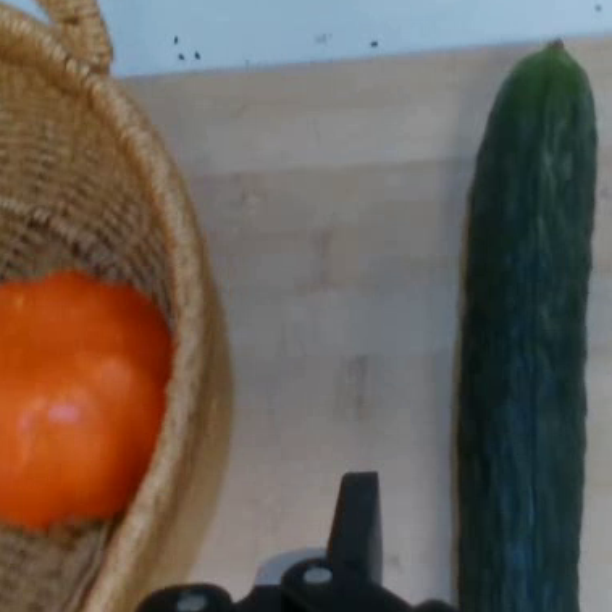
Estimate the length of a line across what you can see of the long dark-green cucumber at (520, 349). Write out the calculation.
Actual size: about 3.8 cm
Edge pixels: (461, 347), (585, 352)
Apparent size = sqrt((585 - 461)^2 + (352 - 347)^2) = 124 px
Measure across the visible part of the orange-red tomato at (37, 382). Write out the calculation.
Actual size: about 7.8 cm
Edge pixels: (14, 526), (56, 271)
Apparent size = sqrt((56 - 14)^2 + (526 - 271)^2) = 258 px
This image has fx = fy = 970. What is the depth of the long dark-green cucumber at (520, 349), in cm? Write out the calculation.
Depth = focal length * actual size / apparent size = 970 * 3.8 / 124 = 29.7 cm
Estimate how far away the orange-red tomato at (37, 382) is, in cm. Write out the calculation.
Depth = focal length * actual size / apparent size = 970 * 7.8 / 258 = 29.3 cm
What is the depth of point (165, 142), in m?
0.380
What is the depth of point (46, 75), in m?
0.324
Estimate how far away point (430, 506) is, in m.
0.318
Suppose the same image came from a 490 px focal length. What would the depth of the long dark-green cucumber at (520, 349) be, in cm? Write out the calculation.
Depth = focal length * actual size / apparent size = 490 * 3.8 / 124 = 15.0 cm
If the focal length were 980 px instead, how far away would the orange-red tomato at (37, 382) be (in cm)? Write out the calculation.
Depth = focal length * actual size / apparent size = 980 * 7.8 / 258 = 29.6 cm
